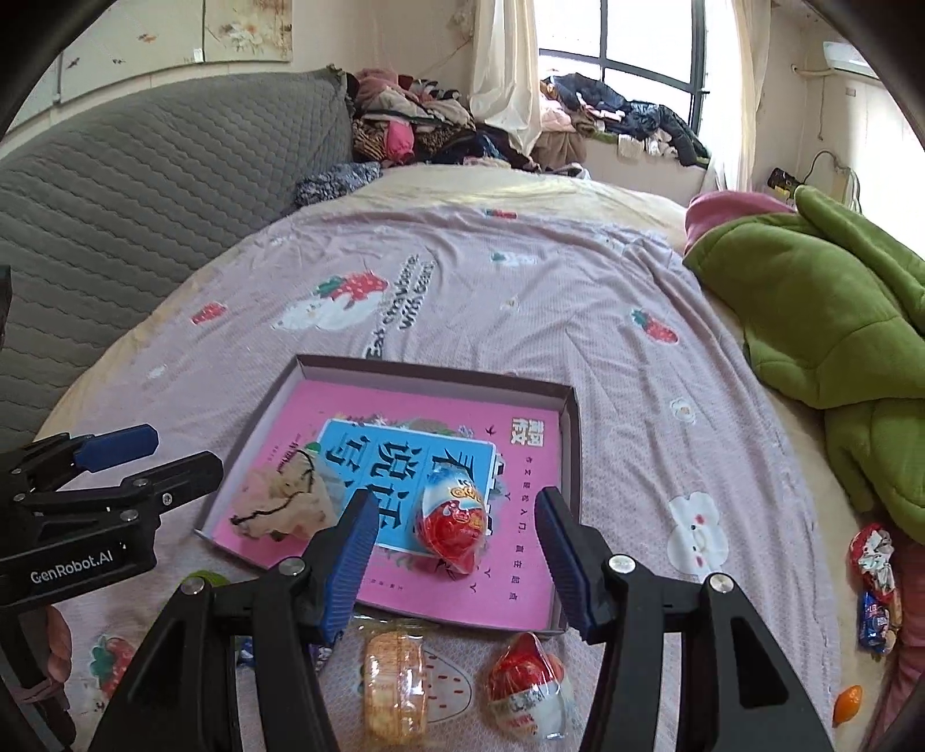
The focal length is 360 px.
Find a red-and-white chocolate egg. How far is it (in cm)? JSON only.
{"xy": [454, 521], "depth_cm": 21.8}
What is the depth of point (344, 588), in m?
0.071
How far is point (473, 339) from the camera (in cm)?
41.8
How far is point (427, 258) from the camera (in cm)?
55.9
